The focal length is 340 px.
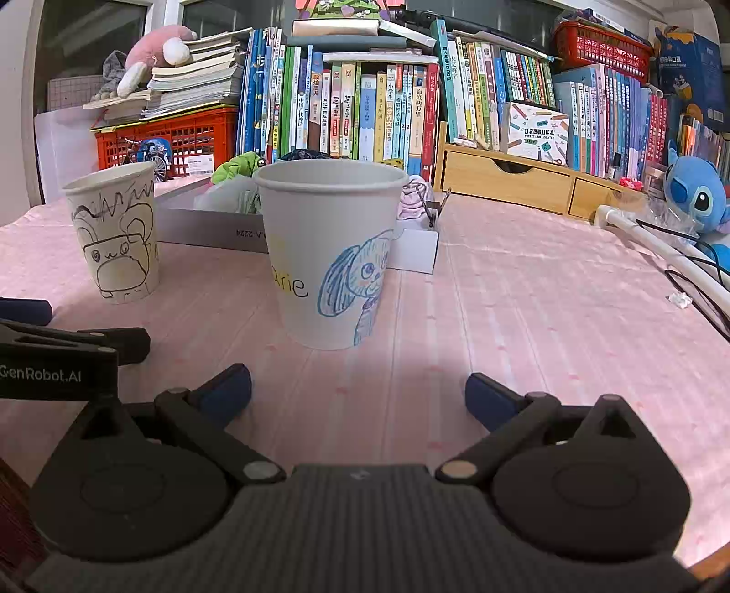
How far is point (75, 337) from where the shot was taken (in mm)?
103

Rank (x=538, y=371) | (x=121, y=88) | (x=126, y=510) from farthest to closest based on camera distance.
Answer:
(x=121, y=88), (x=538, y=371), (x=126, y=510)

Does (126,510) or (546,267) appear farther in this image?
(546,267)

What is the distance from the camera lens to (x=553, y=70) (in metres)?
0.487

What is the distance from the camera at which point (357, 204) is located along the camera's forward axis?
136mm

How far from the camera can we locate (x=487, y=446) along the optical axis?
6.5 cm

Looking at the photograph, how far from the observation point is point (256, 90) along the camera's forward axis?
50.8 centimetres

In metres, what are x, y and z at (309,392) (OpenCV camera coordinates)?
(-0.024, 0.047, 0.151)

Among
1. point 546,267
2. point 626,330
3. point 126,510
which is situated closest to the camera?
point 126,510

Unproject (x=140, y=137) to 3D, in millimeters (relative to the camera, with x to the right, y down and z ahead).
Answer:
(-449, -311, 537)

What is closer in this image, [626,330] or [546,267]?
[626,330]

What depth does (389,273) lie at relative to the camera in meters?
0.260

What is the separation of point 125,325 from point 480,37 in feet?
2.225

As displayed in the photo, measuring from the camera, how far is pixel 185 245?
28.7 cm

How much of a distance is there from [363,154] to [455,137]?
0.559ft

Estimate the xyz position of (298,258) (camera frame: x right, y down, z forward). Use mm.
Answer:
(-28, -14, 151)

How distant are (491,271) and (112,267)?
0.297 m

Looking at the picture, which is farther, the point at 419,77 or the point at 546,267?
the point at 419,77

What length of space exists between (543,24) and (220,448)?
1004mm

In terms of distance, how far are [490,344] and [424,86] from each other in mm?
499

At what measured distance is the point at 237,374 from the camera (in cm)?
12.3

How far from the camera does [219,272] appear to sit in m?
0.246

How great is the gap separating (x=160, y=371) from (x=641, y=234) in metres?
0.560
